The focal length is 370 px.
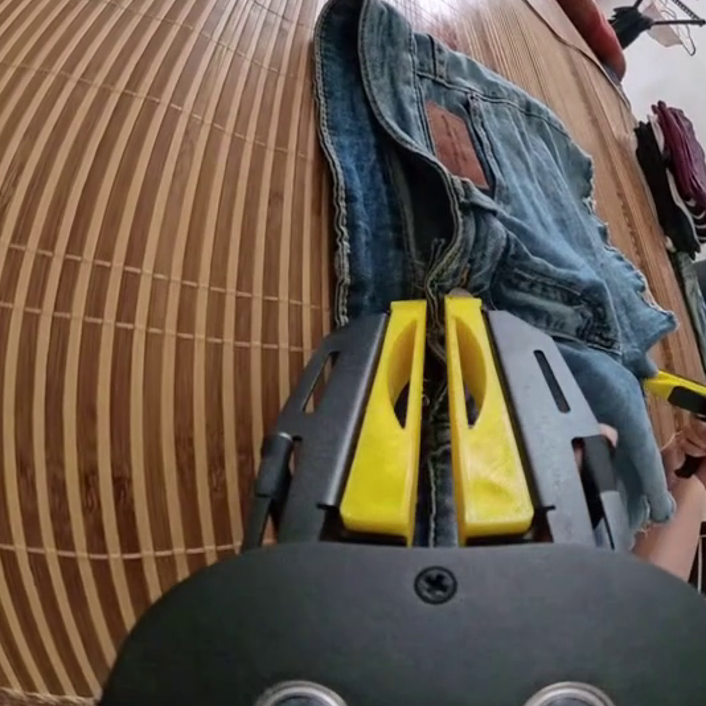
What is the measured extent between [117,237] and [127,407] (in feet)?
0.247

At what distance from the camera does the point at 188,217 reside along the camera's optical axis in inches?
6.84

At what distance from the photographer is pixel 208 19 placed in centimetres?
18.6

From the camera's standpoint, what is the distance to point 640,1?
1.552 metres

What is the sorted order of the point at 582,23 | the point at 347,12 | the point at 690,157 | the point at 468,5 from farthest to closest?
the point at 582,23 → the point at 690,157 → the point at 468,5 → the point at 347,12

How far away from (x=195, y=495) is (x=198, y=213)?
0.133 m

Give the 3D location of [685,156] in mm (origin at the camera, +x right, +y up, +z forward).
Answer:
(895, 525, 649)

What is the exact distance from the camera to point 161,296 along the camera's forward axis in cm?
16.2

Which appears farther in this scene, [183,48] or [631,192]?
[631,192]

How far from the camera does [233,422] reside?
172 millimetres

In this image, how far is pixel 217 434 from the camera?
0.168 meters

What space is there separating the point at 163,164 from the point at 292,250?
0.085 metres

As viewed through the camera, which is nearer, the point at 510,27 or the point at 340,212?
the point at 340,212

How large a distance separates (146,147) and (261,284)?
0.096 m

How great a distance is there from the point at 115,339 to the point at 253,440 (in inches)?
3.02

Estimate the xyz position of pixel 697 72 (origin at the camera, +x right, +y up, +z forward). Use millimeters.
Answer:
(3390, 2825, 1942)

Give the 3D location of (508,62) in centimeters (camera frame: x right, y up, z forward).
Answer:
(23.8, 47.9, 45.8)

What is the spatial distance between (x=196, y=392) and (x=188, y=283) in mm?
50

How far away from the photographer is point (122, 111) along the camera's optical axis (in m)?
0.155

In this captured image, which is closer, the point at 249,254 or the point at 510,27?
the point at 249,254

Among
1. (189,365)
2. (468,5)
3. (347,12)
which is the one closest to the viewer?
(189,365)

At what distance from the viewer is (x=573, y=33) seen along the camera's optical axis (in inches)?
34.25

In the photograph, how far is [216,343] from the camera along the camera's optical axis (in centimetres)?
17.4
